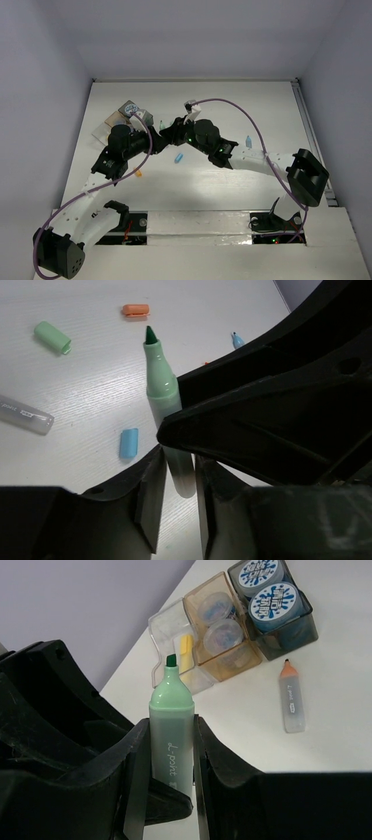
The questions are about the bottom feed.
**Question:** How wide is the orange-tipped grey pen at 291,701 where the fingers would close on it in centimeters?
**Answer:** About 2.5 centimeters.

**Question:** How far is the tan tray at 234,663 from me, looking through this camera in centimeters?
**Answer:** About 39.0 centimeters.

